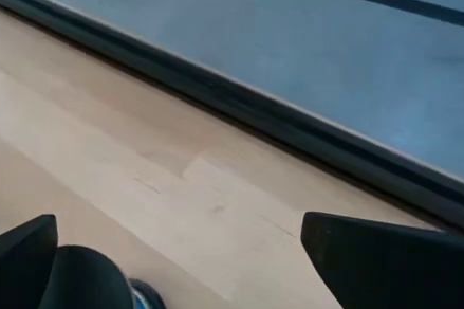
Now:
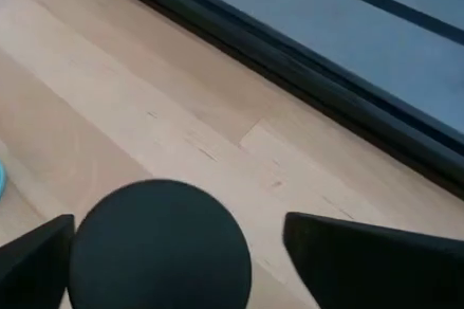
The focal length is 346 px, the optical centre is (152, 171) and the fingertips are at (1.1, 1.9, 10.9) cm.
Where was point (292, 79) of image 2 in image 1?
[225, 111]
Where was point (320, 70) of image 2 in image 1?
[247, 101]
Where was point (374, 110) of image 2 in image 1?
[297, 133]
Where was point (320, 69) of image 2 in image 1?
[247, 100]
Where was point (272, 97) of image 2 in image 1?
[210, 129]
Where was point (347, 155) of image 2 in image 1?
[280, 173]
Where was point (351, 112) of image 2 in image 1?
[278, 135]
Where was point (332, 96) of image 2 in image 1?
[260, 124]
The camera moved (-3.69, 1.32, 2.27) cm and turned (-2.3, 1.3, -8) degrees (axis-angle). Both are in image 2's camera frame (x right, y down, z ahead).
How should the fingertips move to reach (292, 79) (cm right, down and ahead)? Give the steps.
Same point in image 1: (225, 111)
Lens distortion: small
Corrected for the turn = (225, 111) rotated by (2.3, -1.3, 8) degrees = (226, 107)
Disparity in x = 226 - 292 = -66 px
Pixels from centre = 226 - 152 = 74 px
Depth = (focal length * move right - pixels from centre * move ahead) / disparity = (346 * (-3.69) - 74 * 2.27) / (-66) = (-1276.74 - 167.98) / (-66) = -1444.72 / (-66) = 21.9 cm
Right of the camera = (x - centre x) * depth / focal length = (292 - 152) * 21.9 / 346 = 8.9 cm
Down from the camera = (y - centre y) * depth / focal length = (79 - 171) * 21.9 / 346 = -5.8 cm
Offset = (right, down, depth) - fingertips = (8.9, -5.8, 21.9) - (1.1, 1.9, 10.9) = (7.8, -7.7, 11.0) cm
If I closed now, would that point be between the fingertips? no
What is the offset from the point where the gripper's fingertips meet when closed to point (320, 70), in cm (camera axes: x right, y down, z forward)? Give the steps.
Same point in image 1: (247, 101)
Lens distortion: small
Corrected for the turn = (247, 101) rotated by (2.3, -1.3, 8) degrees = (249, 100)
Disparity in x = 249 - 320 = -71 px
Pixels from centre = 249 - 152 = 97 px
Depth = (focal length * move right - pixels from centre * move ahead) / disparity = (346 * (-3.69) - 97 * 2.27) / (-71) = (-1276.74 - 220.19) / (-71) = -1496.93 / (-71) = 21.1 cm
Right of the camera ≈ 10.4 cm
Down from the camera ≈ -6.2 cm
Offset = (right, down, depth) - fingertips = (10.4, -6.2, 21.1) - (1.1, 1.9, 10.9) = (9.3, -8.1, 10.2) cm
If I closed now, would that point be between the fingertips? no
